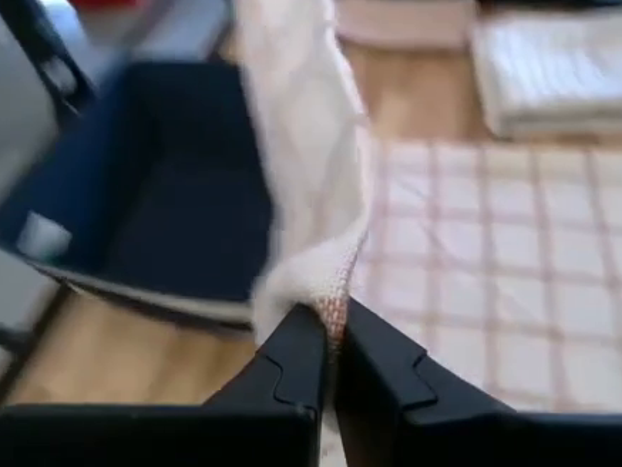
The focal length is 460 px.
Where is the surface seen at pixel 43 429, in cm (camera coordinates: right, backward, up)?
(-2.1, -3.4, -1.5)

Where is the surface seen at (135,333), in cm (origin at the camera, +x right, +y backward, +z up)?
(-18.7, -47.3, -10.7)

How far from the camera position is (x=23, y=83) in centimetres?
204.1

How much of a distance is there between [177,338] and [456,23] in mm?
605

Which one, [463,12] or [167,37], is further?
[167,37]

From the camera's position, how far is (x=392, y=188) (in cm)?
55.3

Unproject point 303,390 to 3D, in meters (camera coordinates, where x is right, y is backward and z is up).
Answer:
(-0.001, -0.063, -0.022)

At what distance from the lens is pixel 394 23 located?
73.0 cm

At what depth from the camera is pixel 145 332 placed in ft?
1.554

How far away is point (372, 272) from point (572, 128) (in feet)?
1.019

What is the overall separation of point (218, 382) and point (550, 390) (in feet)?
0.976

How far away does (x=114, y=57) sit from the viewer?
2.095m

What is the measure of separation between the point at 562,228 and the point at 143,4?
8.061 ft

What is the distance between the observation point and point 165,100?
22.07 inches

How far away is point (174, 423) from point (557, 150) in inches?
24.22

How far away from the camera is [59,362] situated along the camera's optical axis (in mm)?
462

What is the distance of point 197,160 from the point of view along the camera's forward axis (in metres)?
0.603

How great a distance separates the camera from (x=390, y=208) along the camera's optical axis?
0.537m

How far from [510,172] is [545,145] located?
0.061 m

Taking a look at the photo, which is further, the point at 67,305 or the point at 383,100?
the point at 383,100

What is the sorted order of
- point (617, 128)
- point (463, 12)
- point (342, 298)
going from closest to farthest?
point (342, 298)
point (617, 128)
point (463, 12)

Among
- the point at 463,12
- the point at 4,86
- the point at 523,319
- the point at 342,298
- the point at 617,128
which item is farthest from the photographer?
the point at 4,86

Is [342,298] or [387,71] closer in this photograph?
[342,298]
